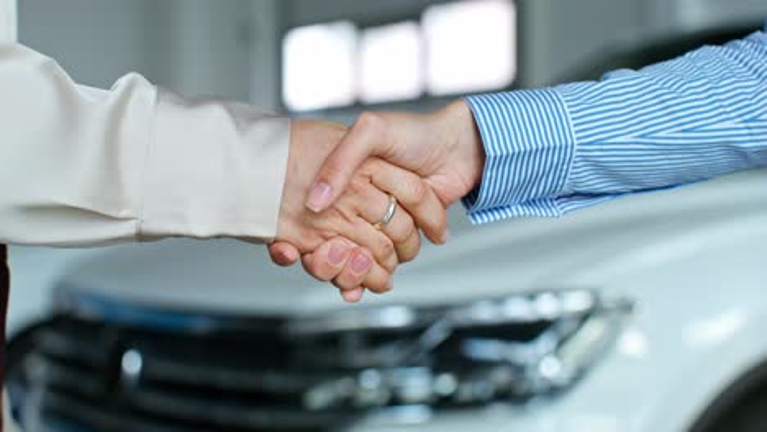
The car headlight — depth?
3.30m
